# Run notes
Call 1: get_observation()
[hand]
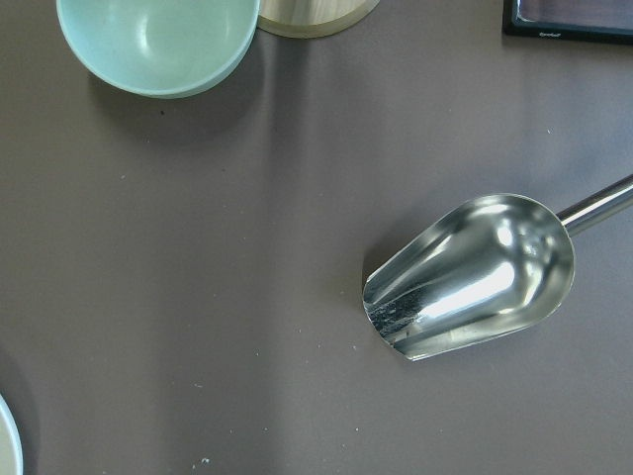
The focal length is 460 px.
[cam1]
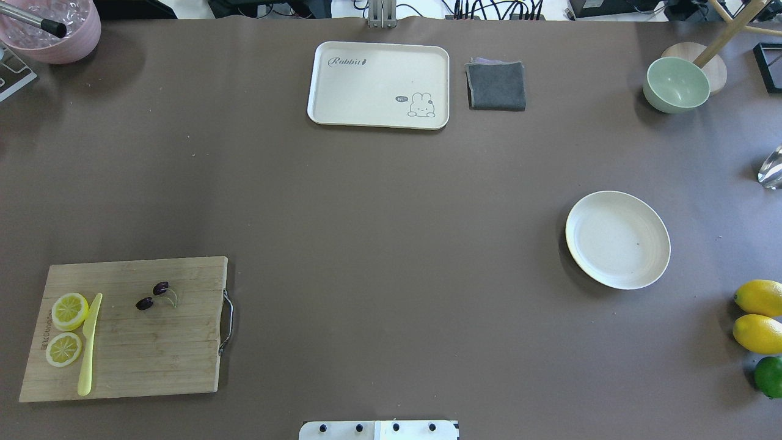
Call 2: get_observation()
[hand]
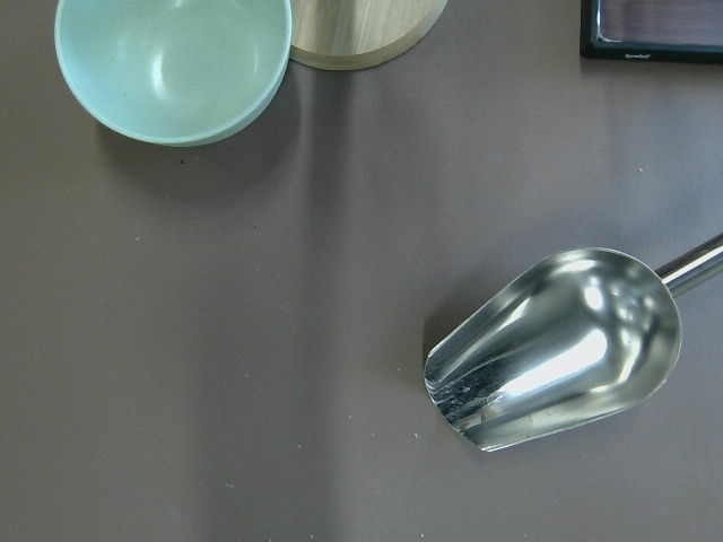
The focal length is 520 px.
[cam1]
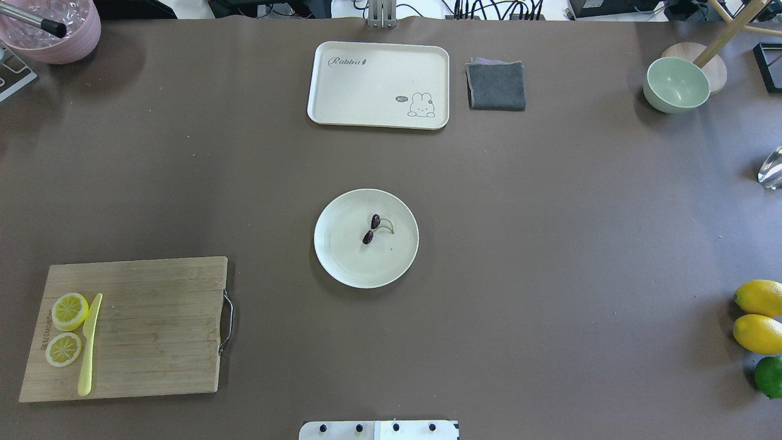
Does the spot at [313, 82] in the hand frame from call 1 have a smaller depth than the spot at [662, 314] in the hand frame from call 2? No.
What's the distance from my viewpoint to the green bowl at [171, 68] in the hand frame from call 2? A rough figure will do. About 34 centimetres.
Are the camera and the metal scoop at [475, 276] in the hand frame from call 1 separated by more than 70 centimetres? No.
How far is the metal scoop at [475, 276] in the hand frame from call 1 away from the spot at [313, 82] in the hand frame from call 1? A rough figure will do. About 19 centimetres.
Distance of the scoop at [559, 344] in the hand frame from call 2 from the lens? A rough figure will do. About 30 centimetres.
